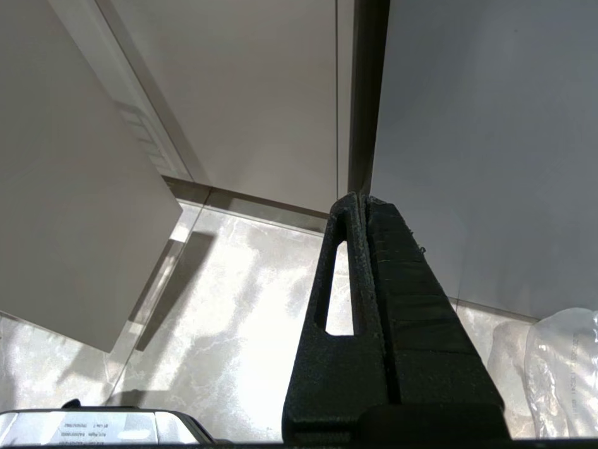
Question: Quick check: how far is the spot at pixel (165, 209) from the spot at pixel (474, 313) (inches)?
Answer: The 3D distance between the spot at pixel (165, 209) and the spot at pixel (474, 313) comes to 26.2 inches.

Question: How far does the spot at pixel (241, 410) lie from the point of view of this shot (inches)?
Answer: Along the camera's viewing axis, the spot at pixel (241, 410) is 32.0 inches out.

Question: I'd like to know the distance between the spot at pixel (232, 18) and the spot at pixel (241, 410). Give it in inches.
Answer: Straight-line distance, the spot at pixel (232, 18) to the spot at pixel (241, 410): 27.4 inches.

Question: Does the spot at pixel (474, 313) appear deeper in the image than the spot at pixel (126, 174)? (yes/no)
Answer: yes

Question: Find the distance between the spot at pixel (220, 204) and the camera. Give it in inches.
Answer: The spot at pixel (220, 204) is at a depth of 39.5 inches.

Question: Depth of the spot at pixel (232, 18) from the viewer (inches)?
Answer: The depth of the spot at pixel (232, 18) is 19.5 inches.

